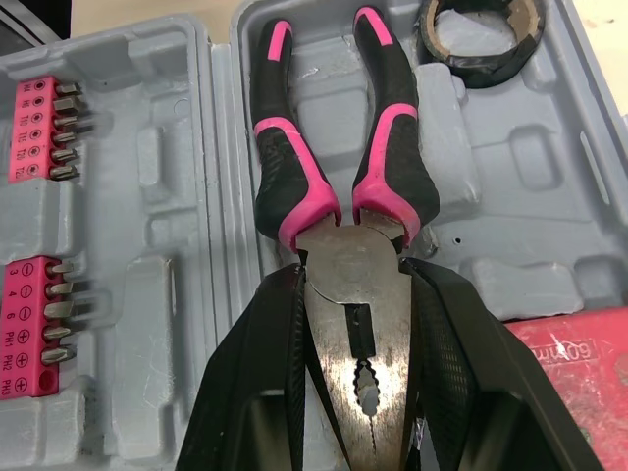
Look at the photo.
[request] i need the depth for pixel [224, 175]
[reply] 13.8 cm.
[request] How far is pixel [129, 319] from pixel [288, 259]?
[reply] 5.6 cm.
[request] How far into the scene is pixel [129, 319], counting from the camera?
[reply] 12.7 cm.
